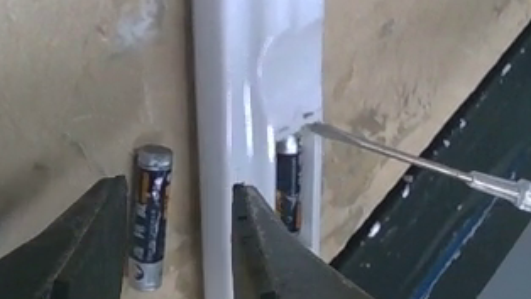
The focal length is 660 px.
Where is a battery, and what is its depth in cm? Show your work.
Pixel: (153, 157)
Edge pixels: (145, 290), (154, 146)
Span in pixels = sqrt((154 - 145)^2 + (290 - 146)^2) = 144 px
Actual span: about 4.3 cm
Distance from the camera = focal length * actual span / span in pixels = 660 * 4.3 / 144 = 19.7 cm
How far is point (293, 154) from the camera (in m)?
0.202
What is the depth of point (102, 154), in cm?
17.9
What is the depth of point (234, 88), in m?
0.179
